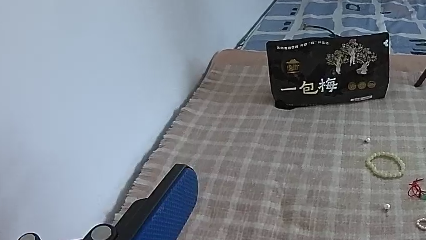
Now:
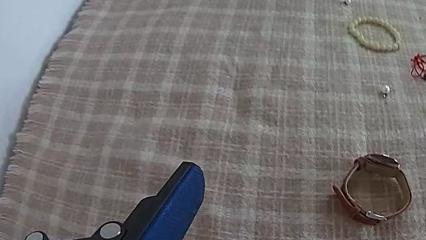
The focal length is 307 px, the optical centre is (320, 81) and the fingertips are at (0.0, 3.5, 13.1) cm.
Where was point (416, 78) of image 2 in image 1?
[412, 197]
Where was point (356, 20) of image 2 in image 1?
[372, 155]
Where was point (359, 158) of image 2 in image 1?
out of view
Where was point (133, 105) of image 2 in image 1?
[210, 209]
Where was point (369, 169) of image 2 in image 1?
out of view
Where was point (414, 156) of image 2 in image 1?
out of view
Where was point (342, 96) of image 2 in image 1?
[355, 211]
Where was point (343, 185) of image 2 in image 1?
out of view
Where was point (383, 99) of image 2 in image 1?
[384, 213]
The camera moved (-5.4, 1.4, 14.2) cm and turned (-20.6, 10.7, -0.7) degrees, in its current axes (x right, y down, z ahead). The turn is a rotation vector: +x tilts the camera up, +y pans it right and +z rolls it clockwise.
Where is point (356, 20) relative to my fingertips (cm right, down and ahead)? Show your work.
Match in image 1: (372, 155)
Lens distortion: small
Without the rotation = (372, 155) rotated by (20.6, -10.7, 0.7) degrees = (313, 43)
Shift in x = 313 − 356 = -43 px
Pixels from centre = 313 − 320 = -7 px
Depth = (focal length × move right − pixels from centre × move ahead) / shift = (307 × (-5.4) − (-7) × 14.2) / (-43) = (-1657.8 − (-99.4)) / (-43) = -1558.4 / (-43) = 36.2 cm
Right of the camera ≈ 4.3 cm
Down from the camera ≈ -7.4 cm
Offset = (right, down, depth) − fingertips = (4.3, -7.4, 36.2) − (0.0, 3.5, 13.1) = (4.3, -10.9, 23.1) cm
Is that point where the fingertips would close? no
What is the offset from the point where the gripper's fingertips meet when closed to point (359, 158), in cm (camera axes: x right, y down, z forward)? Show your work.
Match in image 1: out of view, so can't triangulate
Estimated depth ≈ 24.5 cm
Right of the camera ≈ 3.1 cm
Down from the camera ≈ 6.3 cm
Offset = (right, down, depth) − fingertips = (3.1, 6.3, 24.5) − (0.0, 3.5, 13.1) = (3.1, 2.8, 11.4) cm
Is that point where the fingertips would close? no
